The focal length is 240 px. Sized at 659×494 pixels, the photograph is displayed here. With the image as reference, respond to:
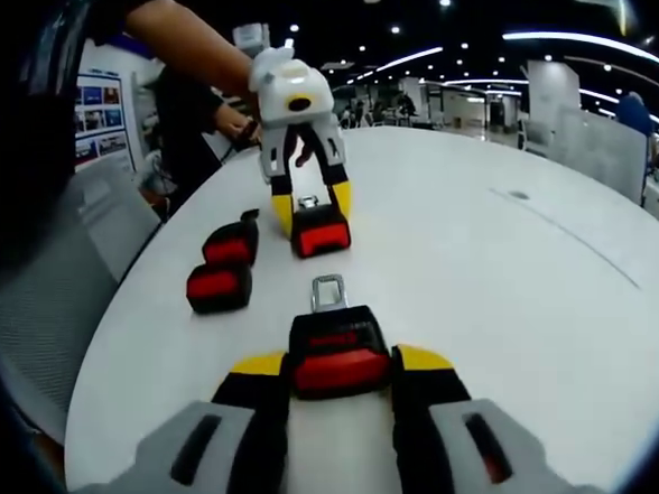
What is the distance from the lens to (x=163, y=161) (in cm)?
109.8

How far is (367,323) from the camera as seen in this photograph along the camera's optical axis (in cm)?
11.7

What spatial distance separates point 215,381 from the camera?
0.384ft

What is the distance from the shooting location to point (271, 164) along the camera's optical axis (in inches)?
9.36

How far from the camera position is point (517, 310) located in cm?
12.5

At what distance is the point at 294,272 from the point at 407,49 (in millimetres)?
6518

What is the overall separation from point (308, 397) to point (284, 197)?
192 mm

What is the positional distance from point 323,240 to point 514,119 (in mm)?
6285

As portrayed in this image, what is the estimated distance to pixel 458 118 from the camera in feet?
15.70

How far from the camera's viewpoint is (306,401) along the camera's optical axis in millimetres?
105

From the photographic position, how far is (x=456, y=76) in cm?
431.2

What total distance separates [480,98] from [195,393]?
6.94 meters

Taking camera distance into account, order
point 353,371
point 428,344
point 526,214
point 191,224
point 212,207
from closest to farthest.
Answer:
point 353,371
point 428,344
point 526,214
point 191,224
point 212,207

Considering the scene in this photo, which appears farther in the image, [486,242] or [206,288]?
[486,242]

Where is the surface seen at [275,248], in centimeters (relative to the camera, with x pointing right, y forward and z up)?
(-5.7, 24.5, -0.1)

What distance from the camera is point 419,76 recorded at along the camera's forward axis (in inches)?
186.78

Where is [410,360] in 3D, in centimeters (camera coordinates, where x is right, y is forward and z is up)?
(3.4, 8.7, -4.7)

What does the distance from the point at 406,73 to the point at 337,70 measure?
185.0cm

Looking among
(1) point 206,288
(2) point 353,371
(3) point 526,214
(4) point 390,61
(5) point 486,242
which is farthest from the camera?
(4) point 390,61

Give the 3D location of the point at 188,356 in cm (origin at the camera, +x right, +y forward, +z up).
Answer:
(-10.0, 13.3, -7.7)

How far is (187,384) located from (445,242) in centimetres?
24.5

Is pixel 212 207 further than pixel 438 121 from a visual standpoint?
No

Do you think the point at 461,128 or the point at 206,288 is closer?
the point at 206,288
